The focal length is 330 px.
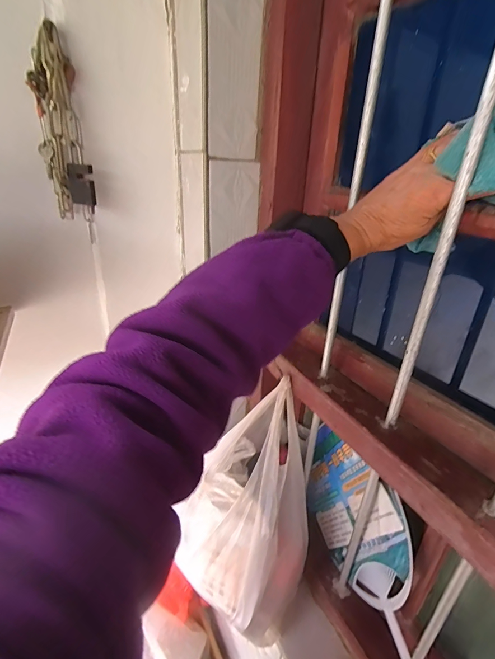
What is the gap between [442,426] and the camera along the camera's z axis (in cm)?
39.2

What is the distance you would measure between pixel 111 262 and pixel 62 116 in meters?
0.216

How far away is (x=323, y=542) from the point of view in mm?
602

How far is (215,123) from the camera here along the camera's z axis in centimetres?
45.1

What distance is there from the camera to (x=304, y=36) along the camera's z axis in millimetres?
425

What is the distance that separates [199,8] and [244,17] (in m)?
0.059

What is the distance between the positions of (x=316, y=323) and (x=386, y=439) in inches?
9.37

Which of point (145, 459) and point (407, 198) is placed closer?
point (145, 459)

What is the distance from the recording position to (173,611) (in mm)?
850

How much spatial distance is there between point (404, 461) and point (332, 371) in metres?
0.176

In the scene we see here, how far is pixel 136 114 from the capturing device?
1.665 ft

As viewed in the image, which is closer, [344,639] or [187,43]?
[187,43]

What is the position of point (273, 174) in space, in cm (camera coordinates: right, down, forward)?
(3.8, -22.7, 49.0)

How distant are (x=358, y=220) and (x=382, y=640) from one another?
595mm

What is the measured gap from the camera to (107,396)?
18.5cm

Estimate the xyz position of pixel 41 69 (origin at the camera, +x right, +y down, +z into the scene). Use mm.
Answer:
(-264, -333, 428)

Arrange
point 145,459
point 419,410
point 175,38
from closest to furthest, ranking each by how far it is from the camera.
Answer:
point 145,459, point 419,410, point 175,38

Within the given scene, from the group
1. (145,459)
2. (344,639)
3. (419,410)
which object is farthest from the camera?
(344,639)

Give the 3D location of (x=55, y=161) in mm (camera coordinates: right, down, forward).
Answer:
(-270, -237, 471)

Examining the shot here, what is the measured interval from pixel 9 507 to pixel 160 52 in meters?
0.591

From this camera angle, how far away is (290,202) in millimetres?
520

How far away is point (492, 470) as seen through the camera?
0.340 metres

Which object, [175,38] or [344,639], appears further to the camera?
[344,639]
